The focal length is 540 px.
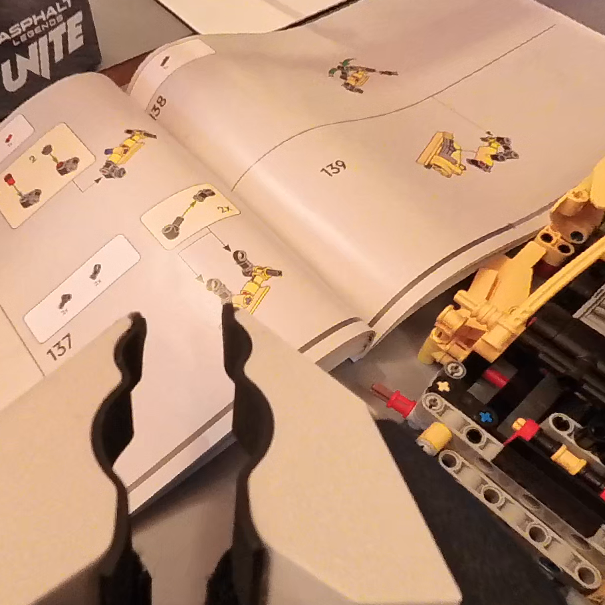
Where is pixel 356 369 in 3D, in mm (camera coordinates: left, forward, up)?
(-20, 225, -28)

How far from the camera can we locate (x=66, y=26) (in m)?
0.29

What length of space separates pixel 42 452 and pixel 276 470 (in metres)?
0.04

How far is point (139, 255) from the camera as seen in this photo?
20.8cm

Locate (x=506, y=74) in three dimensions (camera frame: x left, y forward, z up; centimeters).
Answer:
(-10.7, 34.7, 12.5)

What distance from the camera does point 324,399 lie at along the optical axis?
10.1 cm

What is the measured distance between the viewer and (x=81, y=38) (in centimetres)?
29.7

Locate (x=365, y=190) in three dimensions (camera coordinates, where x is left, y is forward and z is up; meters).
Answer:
(-0.024, 0.247, 0.047)

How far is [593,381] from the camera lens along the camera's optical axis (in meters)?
0.18

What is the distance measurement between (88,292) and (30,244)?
40 millimetres

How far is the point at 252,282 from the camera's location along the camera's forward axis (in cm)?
20.2

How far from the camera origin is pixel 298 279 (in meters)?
0.21

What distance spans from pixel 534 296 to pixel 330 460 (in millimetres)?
124

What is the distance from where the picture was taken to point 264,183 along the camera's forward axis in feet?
0.81

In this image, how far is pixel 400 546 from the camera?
0.241 feet
